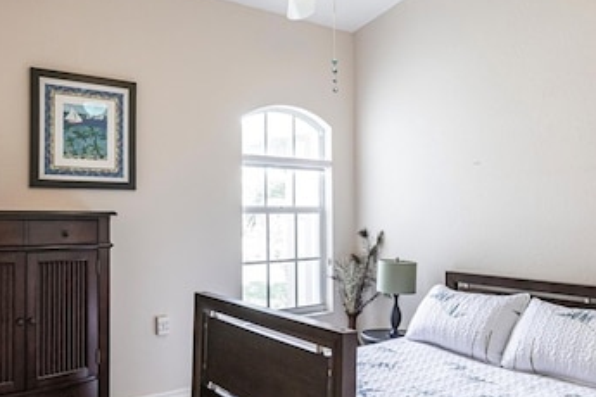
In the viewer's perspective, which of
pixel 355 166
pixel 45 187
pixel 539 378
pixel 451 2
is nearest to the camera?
pixel 539 378

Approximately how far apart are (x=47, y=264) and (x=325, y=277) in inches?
96.3

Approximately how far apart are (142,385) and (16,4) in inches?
102

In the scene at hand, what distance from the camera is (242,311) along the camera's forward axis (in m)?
2.41

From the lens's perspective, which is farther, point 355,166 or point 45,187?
point 355,166

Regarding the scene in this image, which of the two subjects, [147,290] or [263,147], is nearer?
[147,290]

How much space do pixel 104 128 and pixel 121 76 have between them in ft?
1.27

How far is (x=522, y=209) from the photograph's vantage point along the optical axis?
3.62 meters

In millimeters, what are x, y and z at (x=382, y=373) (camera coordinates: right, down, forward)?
(428, 902, 2811)

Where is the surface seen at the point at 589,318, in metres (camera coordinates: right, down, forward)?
(1.47, 0.61, 2.84)

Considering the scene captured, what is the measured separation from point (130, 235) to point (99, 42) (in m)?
1.30

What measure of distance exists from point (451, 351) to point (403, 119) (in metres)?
1.94

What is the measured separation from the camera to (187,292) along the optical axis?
386 cm

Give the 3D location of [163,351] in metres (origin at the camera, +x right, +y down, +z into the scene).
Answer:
(-0.95, 1.07, 3.75)

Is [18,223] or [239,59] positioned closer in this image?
[18,223]

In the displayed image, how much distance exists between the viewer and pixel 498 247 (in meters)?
3.75

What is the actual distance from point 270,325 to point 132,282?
5.65 feet

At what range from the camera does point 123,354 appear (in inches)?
140

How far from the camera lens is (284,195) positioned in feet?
14.8

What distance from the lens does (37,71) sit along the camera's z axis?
10.7ft

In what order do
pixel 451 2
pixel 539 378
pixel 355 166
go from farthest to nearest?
1. pixel 355 166
2. pixel 451 2
3. pixel 539 378

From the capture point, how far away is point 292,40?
4.51 meters

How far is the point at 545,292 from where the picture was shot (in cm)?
341
